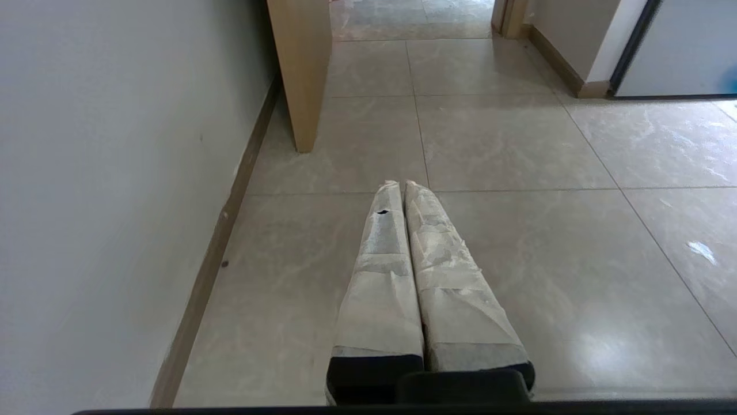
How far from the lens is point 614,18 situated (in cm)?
136.8

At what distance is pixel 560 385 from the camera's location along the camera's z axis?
0.78 m

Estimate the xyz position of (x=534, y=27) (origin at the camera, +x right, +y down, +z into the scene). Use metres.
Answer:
(0.885, -0.991, 1.985)

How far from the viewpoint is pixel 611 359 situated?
2.692 ft

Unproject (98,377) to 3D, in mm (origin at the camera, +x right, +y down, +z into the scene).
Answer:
(-421, 255, 586)

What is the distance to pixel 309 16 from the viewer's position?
1.35 meters

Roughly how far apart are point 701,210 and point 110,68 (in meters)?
1.54

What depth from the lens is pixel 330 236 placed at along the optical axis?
1086 millimetres

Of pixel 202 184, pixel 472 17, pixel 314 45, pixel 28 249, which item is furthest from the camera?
pixel 472 17

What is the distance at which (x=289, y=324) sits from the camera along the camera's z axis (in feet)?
2.94

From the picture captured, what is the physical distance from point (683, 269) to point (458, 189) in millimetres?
625

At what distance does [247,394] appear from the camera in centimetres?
78.6

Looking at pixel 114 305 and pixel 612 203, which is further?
pixel 612 203

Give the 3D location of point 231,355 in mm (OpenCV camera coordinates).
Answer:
(-305, 318, 844)

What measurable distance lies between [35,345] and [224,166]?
694mm

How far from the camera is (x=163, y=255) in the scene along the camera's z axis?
30.51 inches

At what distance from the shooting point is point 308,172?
1290 millimetres

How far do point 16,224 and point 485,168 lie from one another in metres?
1.18

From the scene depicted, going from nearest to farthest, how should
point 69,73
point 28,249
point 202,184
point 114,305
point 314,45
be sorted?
point 28,249 < point 69,73 < point 114,305 < point 202,184 < point 314,45

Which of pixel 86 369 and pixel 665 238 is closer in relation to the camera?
pixel 86 369

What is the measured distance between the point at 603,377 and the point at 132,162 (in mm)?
1033

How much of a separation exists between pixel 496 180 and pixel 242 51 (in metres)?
0.95

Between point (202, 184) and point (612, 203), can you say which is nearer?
point (202, 184)
